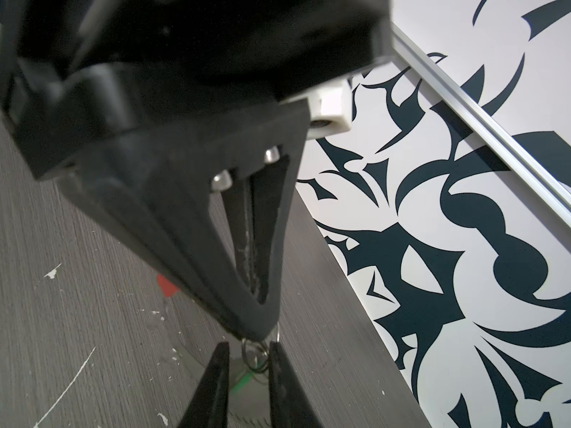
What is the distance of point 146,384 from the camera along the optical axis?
0.258 metres

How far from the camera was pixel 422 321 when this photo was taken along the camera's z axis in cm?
62.7

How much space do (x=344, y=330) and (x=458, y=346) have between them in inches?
9.90

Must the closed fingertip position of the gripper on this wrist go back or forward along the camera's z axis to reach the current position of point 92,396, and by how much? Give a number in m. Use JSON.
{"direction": "forward", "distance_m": 0.128}

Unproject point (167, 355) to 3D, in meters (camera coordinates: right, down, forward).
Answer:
(-0.152, 0.171, 0.288)

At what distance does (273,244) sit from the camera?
85mm

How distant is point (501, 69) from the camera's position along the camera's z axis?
53.1 cm

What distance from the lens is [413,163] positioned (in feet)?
2.044

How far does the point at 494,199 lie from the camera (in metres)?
0.548

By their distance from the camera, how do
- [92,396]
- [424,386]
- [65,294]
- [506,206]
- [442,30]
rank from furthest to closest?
1. [424,386]
2. [442,30]
3. [506,206]
4. [65,294]
5. [92,396]

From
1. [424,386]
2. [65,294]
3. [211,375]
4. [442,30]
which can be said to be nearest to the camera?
[211,375]

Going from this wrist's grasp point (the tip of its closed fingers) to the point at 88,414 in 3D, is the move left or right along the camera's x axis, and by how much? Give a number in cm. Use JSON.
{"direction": "left", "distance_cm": 18.3}

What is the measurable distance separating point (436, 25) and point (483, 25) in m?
0.082

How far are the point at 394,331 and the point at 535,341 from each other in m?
0.240

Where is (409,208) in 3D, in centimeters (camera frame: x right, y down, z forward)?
(29.1, -1.1, 63.3)

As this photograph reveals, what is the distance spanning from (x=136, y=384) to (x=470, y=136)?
2.337 feet

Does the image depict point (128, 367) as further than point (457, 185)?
No

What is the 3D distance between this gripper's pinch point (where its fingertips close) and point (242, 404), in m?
0.273

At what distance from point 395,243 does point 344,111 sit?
590mm

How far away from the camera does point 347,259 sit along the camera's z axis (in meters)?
0.722

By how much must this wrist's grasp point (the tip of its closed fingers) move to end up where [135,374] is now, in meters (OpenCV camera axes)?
(-0.160, 0.124, 0.162)

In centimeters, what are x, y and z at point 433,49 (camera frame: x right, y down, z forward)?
(31.6, -33.7, 58.4)

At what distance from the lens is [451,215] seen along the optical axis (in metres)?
0.588

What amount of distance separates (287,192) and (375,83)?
2.253 feet

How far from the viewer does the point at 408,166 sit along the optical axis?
62.8 centimetres

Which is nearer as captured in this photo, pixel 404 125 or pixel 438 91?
pixel 438 91

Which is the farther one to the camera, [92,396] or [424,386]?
[424,386]
